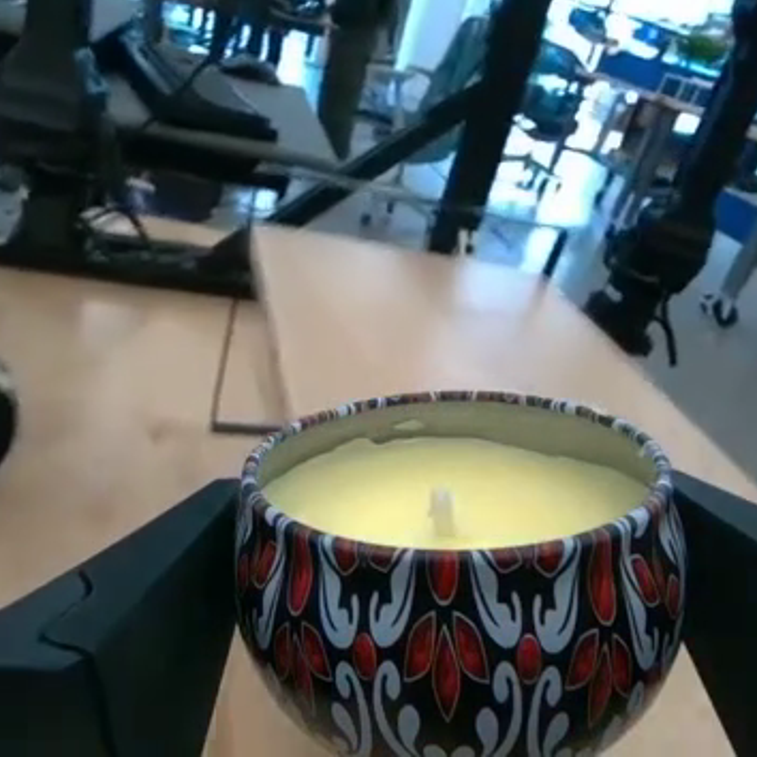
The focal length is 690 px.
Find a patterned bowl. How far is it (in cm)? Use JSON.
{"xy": [490, 653], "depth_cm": 7.1}
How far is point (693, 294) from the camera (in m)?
4.31
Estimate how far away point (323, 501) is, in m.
0.10
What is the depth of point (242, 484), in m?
0.10
